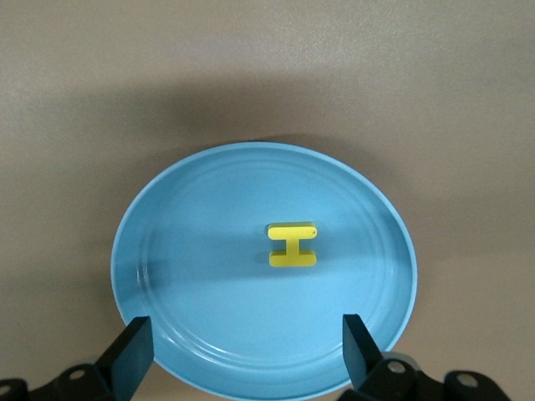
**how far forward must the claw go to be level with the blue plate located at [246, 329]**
The approach depth from the fingertips to the blue plate is about 3.0 inches.

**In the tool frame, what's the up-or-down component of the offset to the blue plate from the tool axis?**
Viewed through the wrist-mounted camera, the blue plate is displaced vertically from the gripper's boresight by 1.8 inches down.

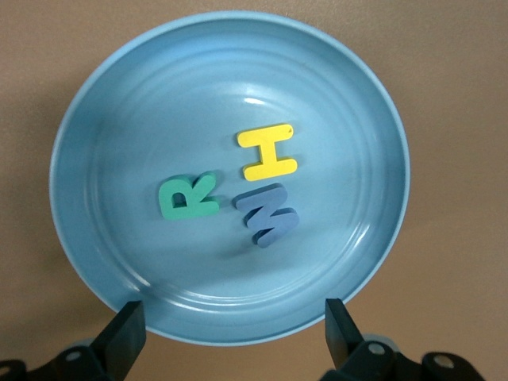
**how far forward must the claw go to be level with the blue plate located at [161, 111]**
The approach depth from the fingertips to the blue plate is about 0.6 inches.

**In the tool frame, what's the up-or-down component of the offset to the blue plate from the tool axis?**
Viewed through the wrist-mounted camera, the blue plate is displaced vertically from the gripper's boresight by 4.0 inches up.

